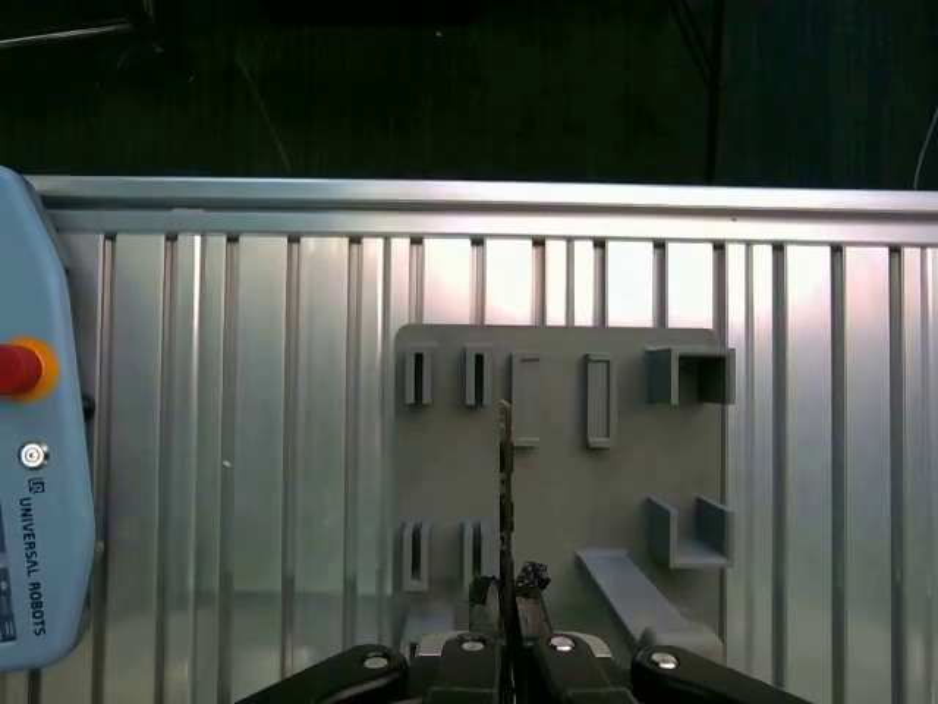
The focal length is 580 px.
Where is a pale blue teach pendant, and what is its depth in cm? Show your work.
Pixel: (37, 439)
Opposite edges: (48, 219), (48, 665)
Apparent size = 665 - 219 = 446 px
Actual size ≈ 26.0 cm
Distance from the camera = focal length * actual size / apparent size = 580 * 26.0 / 446 = 33.8 cm
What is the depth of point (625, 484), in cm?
36.5
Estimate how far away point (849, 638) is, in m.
0.371
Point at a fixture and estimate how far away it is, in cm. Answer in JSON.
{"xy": [556, 470], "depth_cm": 36.5}
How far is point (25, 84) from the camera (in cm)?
113.2
